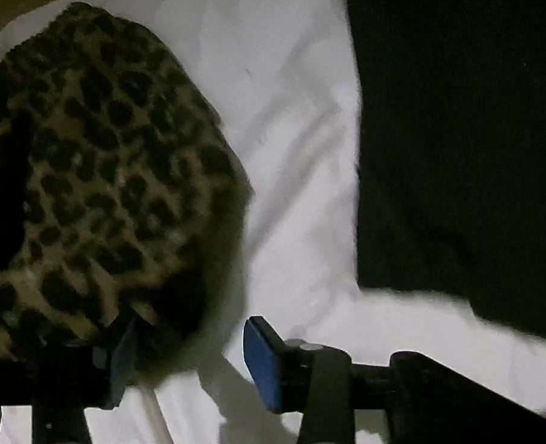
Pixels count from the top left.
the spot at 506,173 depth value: 16.7 cm
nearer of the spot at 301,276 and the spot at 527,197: the spot at 527,197
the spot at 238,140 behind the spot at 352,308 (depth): 5.1 cm
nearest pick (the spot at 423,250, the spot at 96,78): the spot at 423,250
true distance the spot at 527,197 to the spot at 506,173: 1.3 cm
